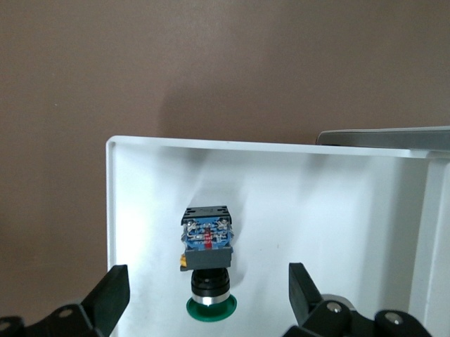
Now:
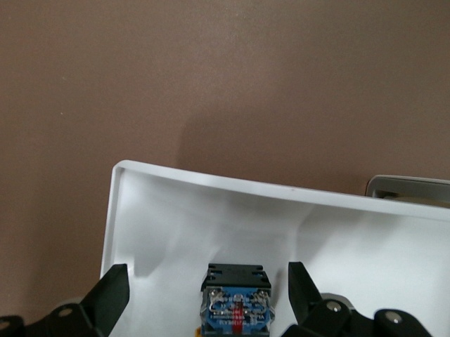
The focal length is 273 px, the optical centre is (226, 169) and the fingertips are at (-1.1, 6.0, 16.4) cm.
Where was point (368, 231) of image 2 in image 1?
[303, 172]
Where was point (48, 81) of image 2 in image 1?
[41, 78]
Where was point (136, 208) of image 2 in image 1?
[128, 171]
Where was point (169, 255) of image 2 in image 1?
[156, 203]
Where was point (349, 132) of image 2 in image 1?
[298, 98]
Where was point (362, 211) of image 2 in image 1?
[296, 154]
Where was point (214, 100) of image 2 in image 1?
[182, 81]
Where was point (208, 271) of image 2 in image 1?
[185, 212]
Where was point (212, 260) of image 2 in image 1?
[189, 204]
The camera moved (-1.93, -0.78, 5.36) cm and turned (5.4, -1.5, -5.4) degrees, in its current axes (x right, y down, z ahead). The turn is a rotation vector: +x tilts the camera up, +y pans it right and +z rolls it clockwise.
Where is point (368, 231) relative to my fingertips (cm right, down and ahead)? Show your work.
In image 1: (303, 172)
Lens distortion: small
With the camera's turn undone = (303, 172) rotated by (-5.4, 1.5, 5.4) degrees = (309, 206)
Disparity in x = 309 - 368 = -59 px
Pixels from centre = 309 - 226 = 83 px
Depth = (focal length · move right - pixels from centre · move ahead) / disparity = (273 · (-1.93) - 83 · 5.36) / (-59) = (-526.89 - 444.88) / (-59) = -971.77 / (-59) = 16.5 cm
Right of the camera = (x - centre x) · depth / focal length = (368 - 226) · 16.5 / 273 = 8.6 cm
Down from the camera = (y - centre y) · depth / focal length = (231 - 169) · 16.5 / 273 = 3.7 cm
Offset = (right, down, depth) - fingertips = (8.6, 3.7, 16.5) - (-1.1, 6.0, 16.4) = (9.7, -2.3, 0.1) cm
Would the fingertips close on that exact spot? no
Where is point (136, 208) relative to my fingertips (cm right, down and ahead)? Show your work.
In image 1: (128, 171)
Lens distortion: small
With the camera's turn undone = (128, 171) rotated by (-5.4, 1.5, 5.4) degrees = (135, 188)
Disparity in y = 188 - 208 = -20 px
Pixels from centre = 188 - 169 = 19 px
Depth = (focal length · move down - pixels from centre · move ahead) / disparity = (273 · (-0.78) - 19 · 5.36) / (-20) = (-212.94 - 101.84) / (-20) = -314.78 / (-20) = 15.7 cm
Right of the camera = (x - centre x) · depth / focal length = (136 - 226) · 15.7 / 273 = -5.2 cm
Down from the camera = (y - centre y) · depth / focal length = (208 - 169) · 15.7 / 273 = 2.2 cm
Offset = (right, down, depth) - fingertips = (-5.2, 2.2, 15.7) - (-1.1, 6.0, 16.4) = (-4.1, -3.8, -0.7) cm
Would the fingertips close on that exact spot? no
